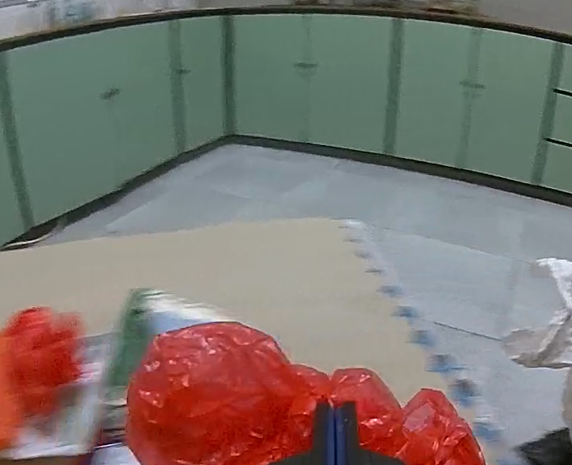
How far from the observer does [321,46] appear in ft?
7.512

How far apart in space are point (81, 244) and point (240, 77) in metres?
2.162

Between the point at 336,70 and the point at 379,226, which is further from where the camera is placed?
the point at 336,70

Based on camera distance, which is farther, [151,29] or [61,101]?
[151,29]

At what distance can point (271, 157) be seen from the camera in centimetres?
252.3

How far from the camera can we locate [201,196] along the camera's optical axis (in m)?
2.077

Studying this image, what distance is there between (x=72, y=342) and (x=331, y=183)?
1924mm

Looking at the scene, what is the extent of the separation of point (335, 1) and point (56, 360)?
8.733ft

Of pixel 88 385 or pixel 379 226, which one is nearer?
pixel 88 385

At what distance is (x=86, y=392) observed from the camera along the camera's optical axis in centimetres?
29.7

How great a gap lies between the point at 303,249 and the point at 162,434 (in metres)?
0.422

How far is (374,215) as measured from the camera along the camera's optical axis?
187.2cm

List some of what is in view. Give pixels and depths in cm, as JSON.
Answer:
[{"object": "table", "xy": [253, 258], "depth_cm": 53.9}]

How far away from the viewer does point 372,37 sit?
215.4cm

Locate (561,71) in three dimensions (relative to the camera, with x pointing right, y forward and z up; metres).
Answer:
(1.150, 1.784, 0.727)

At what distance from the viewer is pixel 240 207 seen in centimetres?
196.2

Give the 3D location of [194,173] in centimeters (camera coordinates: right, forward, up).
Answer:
(-44.2, 234.1, 28.9)

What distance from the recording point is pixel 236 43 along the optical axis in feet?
8.218
